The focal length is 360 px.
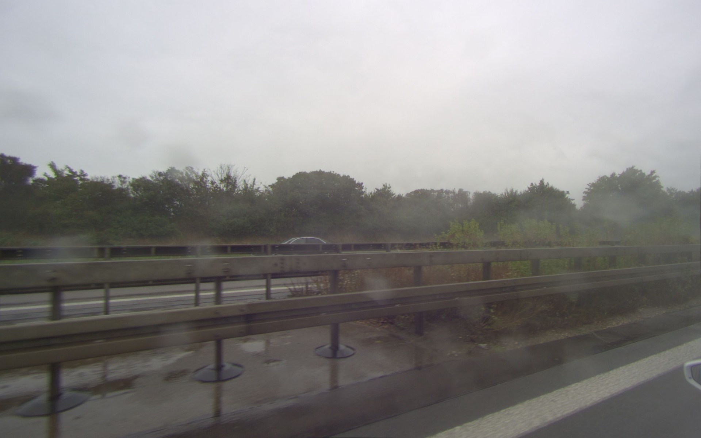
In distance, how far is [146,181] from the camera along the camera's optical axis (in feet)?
85.0

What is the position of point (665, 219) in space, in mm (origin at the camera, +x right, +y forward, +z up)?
(7703, 8880, 62)

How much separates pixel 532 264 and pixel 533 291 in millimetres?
2215

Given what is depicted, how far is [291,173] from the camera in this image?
1316 inches

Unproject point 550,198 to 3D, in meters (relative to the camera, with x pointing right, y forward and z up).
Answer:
(26.97, 49.13, 3.09)

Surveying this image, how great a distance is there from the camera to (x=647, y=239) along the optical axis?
9158 mm

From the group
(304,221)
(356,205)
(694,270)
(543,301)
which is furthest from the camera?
(356,205)

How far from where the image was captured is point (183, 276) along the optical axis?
10.9ft

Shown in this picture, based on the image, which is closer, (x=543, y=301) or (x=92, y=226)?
(x=543, y=301)

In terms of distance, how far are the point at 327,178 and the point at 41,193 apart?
20267 millimetres

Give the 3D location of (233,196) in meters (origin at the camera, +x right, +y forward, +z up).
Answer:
(-10.17, 30.48, 2.00)

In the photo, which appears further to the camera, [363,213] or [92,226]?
[363,213]

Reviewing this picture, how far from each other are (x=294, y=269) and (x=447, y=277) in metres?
3.17

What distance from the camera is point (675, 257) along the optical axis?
857cm

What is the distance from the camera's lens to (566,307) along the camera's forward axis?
6583mm

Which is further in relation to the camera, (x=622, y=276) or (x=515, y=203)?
(x=515, y=203)

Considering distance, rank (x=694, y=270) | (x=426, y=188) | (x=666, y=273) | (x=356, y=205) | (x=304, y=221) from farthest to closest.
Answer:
(x=426, y=188) > (x=356, y=205) > (x=304, y=221) > (x=694, y=270) > (x=666, y=273)

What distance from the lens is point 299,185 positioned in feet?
104

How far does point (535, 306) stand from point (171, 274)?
5.09 meters

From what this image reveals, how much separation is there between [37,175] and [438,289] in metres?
30.8

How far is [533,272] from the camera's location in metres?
6.33

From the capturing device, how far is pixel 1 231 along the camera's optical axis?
20840 mm

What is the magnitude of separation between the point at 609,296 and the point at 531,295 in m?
2.74
